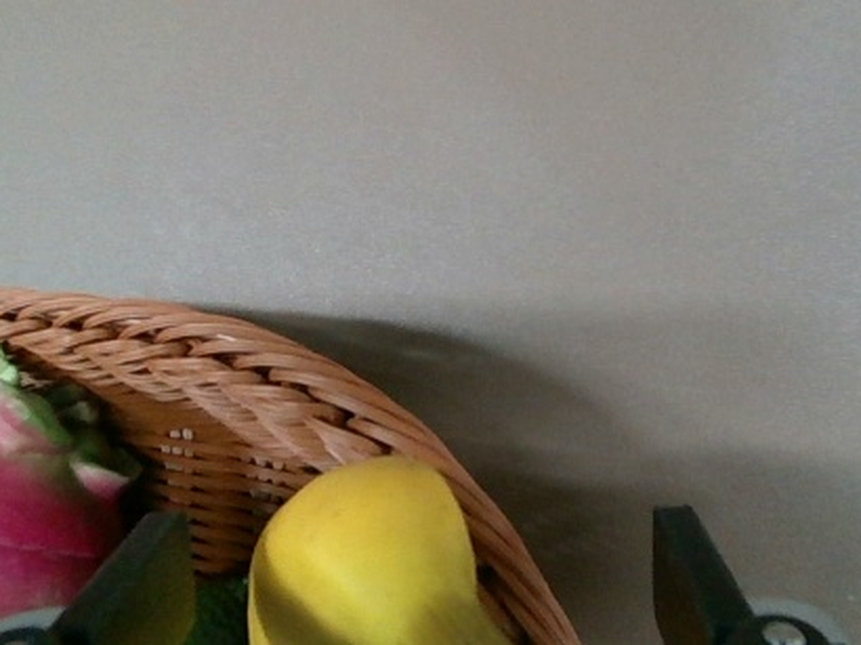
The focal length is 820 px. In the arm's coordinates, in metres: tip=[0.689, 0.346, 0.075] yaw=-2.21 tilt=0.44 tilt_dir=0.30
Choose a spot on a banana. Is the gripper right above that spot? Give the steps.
Banana: at (376, 643)
Where the gripper would land: (424, 534)
Gap right in the picture ≈ 0.010 m (measured parallel to the ground, though from here the point appears left of the landing spot)
Gap up in the picture ≈ -0.008 m
Picture right, in the arm's axes = (cos(yaw), sin(yaw)) = (cos(-2.21), sin(-2.21)) = (-0.597, -0.803)
Picture up, in the arm's axes = (-sin(yaw), cos(yaw)) = (0.803, -0.597)
Move = gap right × picture right + gap up × picture up = 0.010 × (-0.597, -0.803) + (-0.008) × (0.803, -0.597) = (-0.012, -0.003) m
New position = tip + move = (0.689, 0.346) + (-0.012, -0.003) = (0.677, 0.343) m
Length of the move = √((-0.012)² + (-0.003)²) = 0.012 m
Lined up (within 0.02 m)? 0.012 < 0.02, so yes
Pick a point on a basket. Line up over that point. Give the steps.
Basket: at (213, 444)
Where the gripper would land: (424, 534)
Gap right in the picture ≈ -0.103 m
Gap up in the picture ≈ 0.008 m
Picture right, in the arm's axes = (cos(yaw), sin(yaw)) = (cos(-2.21), sin(-2.21)) = (-0.597, -0.803)
Picture up, in the arm's axes = (-sin(yaw), cos(yaw)) = (0.803, -0.597)
Move = gap right × picture right + gap up × picture up = -0.103 × (-0.597, -0.803) + 0.008 × (0.803, -0.597) = (0.068, 0.078) m
New position = tip + move = (0.689, 0.346) + (0.068, 0.078) = (0.757, 0.424) m
Length of the move = √(0.068² + 0.078²) = 0.103 m
Lined up already (within 0.02 m)? 0.103 ≥ 0.02, so no
